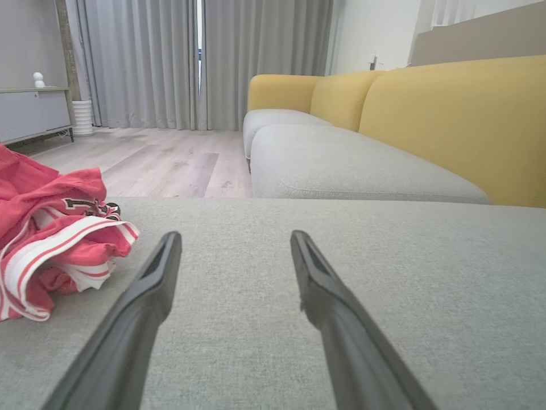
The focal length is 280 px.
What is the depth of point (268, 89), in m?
2.658
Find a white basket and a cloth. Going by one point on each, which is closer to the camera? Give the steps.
White basket: at (81, 106), depth ≈ 284.3 cm
Cloth: at (18, 238), depth ≈ 21.5 cm
Compare the depths: 21.5 < 284.3
Closer to the camera: cloth
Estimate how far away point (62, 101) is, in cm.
247.7
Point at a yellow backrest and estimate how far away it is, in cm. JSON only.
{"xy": [493, 117], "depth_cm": 72.2}
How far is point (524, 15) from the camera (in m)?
0.922
